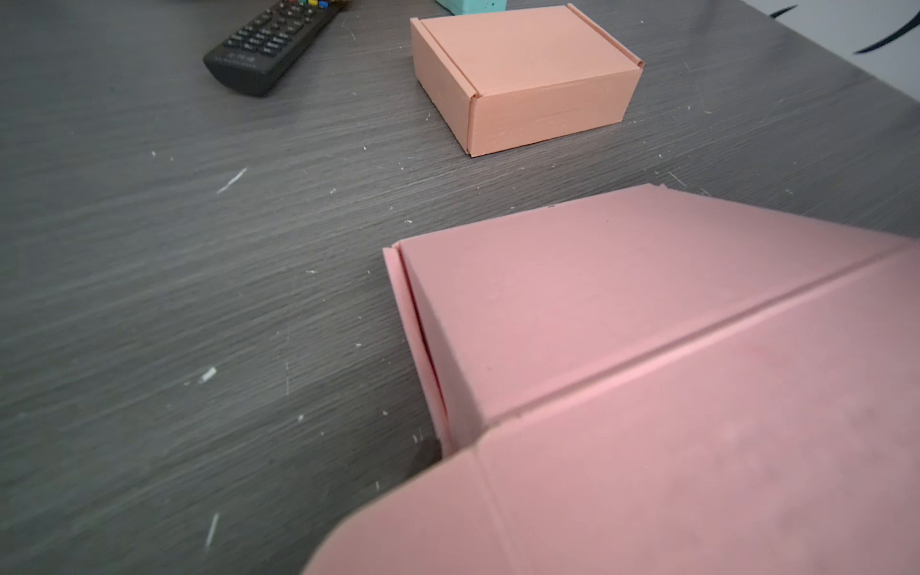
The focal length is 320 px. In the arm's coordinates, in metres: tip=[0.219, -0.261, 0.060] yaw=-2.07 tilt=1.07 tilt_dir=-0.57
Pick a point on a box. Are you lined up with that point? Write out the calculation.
Box: pixel (525, 76)
Going straight down, the gripper lands at: (455, 476)
Offset right in the image ≈ 0.039 m
Offset up in the image ≈ 0.215 m
Image right, in the arm's axes = (cos(yaw), sin(yaw)) = (cos(-2.07), sin(-2.07)) = (-0.479, -0.878)
Image up, in the arm's axes = (-sin(yaw), cos(yaw)) = (0.878, -0.479)
Move = offset right × image right + offset up × image up = 0.039 × (-0.479, -0.878) + 0.215 × (0.878, -0.479) = (0.170, -0.137) m
New position = tip + move = (0.219, -0.261) + (0.170, -0.137) = (0.389, -0.398) m
Length of the move = √(0.170² + (-0.137)²) = 0.218 m
Lined up (within 0.02 m)? 0.218 ≥ 0.02, so no
